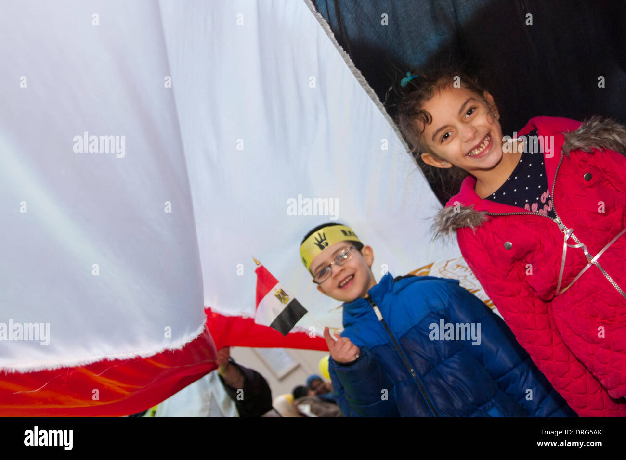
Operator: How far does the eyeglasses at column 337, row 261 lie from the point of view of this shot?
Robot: The eyeglasses at column 337, row 261 sits 1.79 m from the camera.
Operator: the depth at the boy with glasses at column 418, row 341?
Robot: Seen from the camera, the boy with glasses at column 418, row 341 lies at a depth of 1.77 m.
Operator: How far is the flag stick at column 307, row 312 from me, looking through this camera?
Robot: The flag stick at column 307, row 312 has a depth from the camera of 1.81 m.
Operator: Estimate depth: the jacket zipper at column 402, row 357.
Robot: The distance from the camera to the jacket zipper at column 402, row 357 is 1.77 m.
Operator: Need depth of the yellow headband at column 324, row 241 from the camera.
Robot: Along the camera's viewing axis, the yellow headband at column 324, row 241 is 1.79 m out.
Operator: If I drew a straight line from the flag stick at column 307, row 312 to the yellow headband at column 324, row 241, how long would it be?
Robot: A string stretched from the flag stick at column 307, row 312 to the yellow headband at column 324, row 241 would measure 0.17 m.
